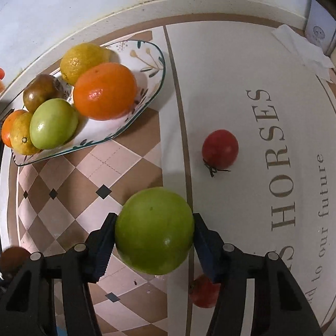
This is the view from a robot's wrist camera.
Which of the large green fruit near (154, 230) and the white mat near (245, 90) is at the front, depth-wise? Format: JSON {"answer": "large green fruit"}
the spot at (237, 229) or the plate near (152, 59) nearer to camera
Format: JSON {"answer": "spot at (237, 229)"}
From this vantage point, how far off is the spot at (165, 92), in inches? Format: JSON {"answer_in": 6.2}
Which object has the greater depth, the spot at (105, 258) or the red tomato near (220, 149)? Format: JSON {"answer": "red tomato near (220, 149)"}
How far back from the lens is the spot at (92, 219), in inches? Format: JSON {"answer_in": 5.7}
